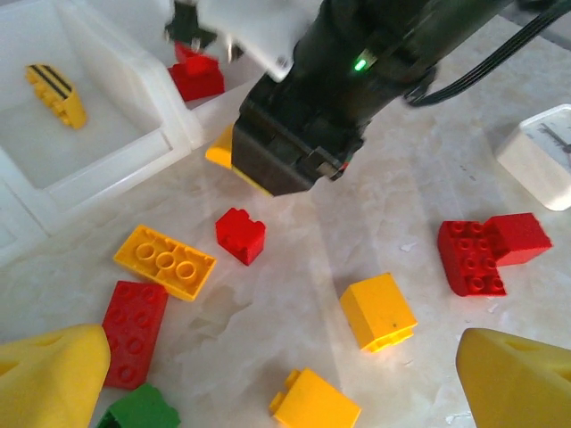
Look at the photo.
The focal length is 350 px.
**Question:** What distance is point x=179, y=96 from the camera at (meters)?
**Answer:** About 0.272 m from the camera.

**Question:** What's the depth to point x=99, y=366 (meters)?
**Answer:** I'd say 0.091 m.

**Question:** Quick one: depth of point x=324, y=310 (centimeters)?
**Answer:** I'd say 25.6 cm.

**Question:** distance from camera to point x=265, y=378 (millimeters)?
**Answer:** I'd say 228 mm.

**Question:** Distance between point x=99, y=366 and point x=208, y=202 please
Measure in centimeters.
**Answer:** It comes to 21.2 cm.

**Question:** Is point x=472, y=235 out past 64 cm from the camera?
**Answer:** no

